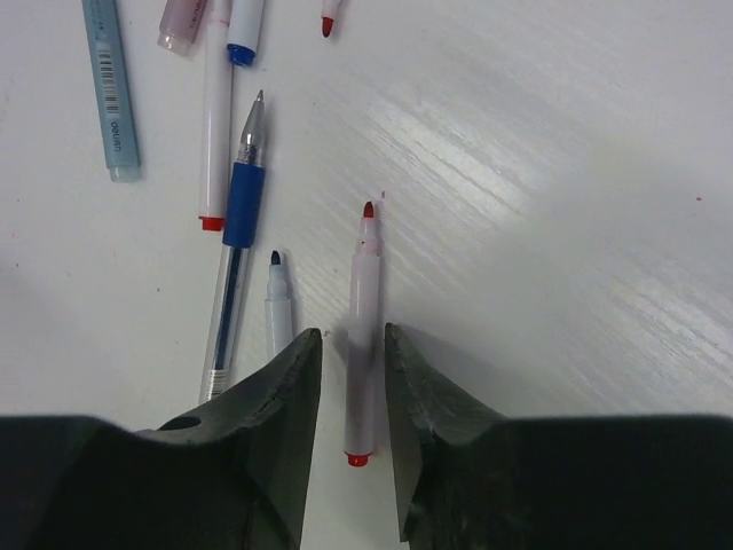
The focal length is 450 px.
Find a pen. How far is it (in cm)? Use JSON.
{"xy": [364, 262], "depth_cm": 14.3}
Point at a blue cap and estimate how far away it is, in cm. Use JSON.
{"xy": [241, 56], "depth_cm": 15.1}
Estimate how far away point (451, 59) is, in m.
0.13
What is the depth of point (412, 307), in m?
0.14
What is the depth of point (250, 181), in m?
0.15
